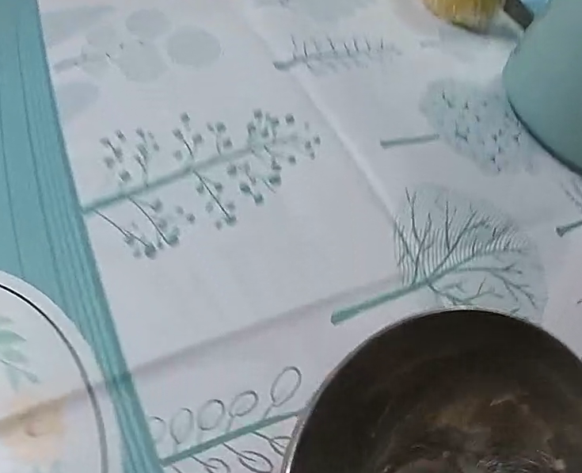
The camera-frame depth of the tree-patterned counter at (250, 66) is 29.5 cm.
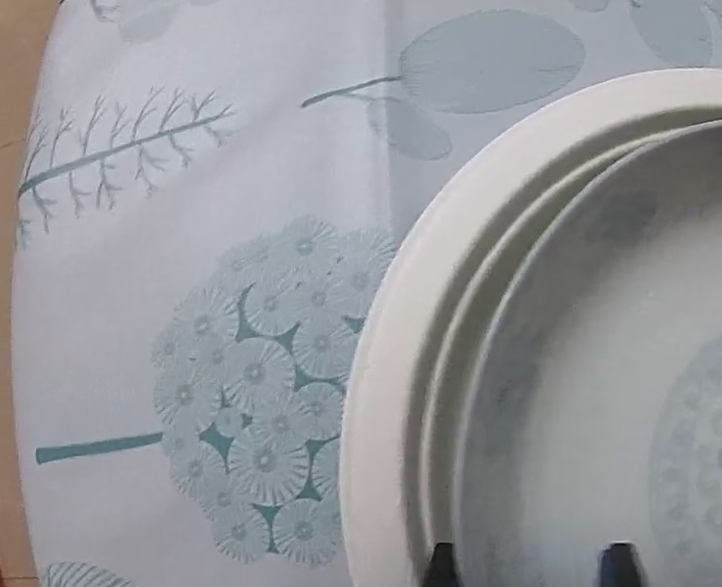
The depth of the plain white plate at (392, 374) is 13.1 cm.
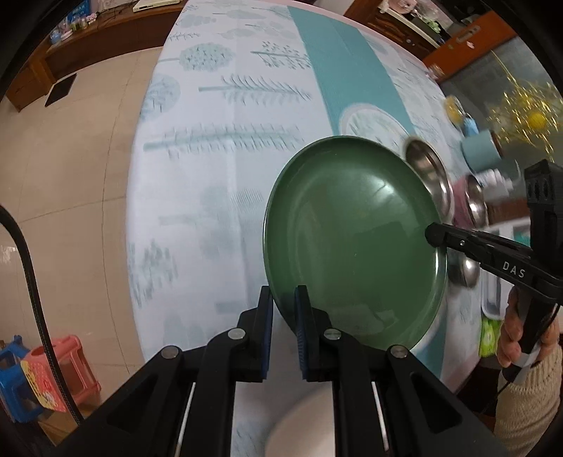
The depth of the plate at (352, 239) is 15.4 cm.
